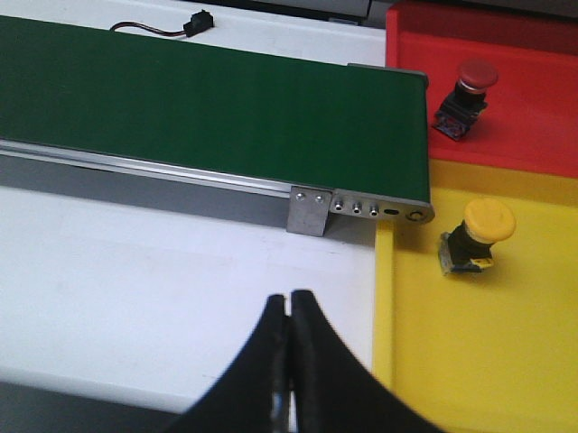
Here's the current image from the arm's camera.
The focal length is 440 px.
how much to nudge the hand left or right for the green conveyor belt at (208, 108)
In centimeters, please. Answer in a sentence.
The off-center distance of the green conveyor belt at (208, 108) from the gripper centerline is 7.3 centimeters left.
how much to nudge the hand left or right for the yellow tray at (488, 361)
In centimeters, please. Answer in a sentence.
The off-center distance of the yellow tray at (488, 361) from the gripper centerline is 15.2 centimeters right.
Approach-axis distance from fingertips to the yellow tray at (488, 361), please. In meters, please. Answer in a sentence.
Looking down the gripper's axis, the fingertips are behind the yellow tray at (488, 361) by 0.186 meters.
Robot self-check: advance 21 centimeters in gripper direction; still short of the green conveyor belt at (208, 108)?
Yes
